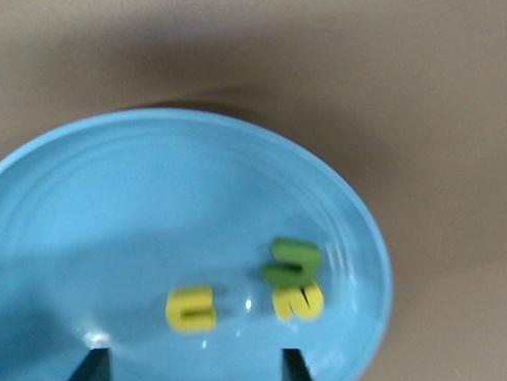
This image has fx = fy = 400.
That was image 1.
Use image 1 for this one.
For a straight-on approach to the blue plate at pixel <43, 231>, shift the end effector 7 cm to the left and 5 cm up.
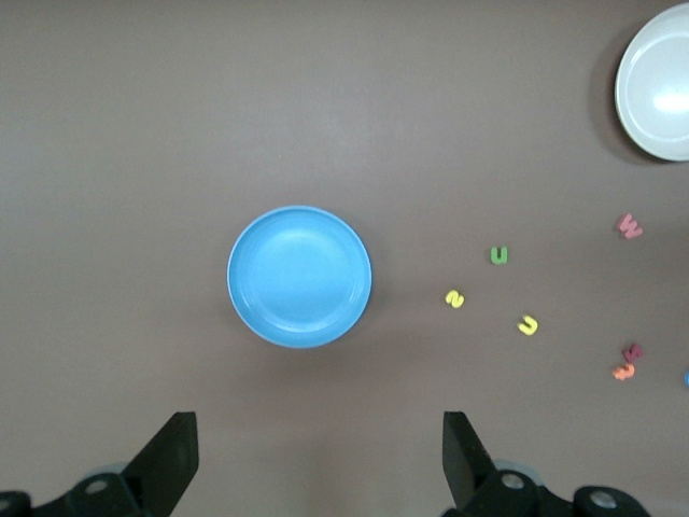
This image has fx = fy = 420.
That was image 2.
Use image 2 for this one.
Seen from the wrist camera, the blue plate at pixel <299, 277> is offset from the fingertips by 6 cm to the left.
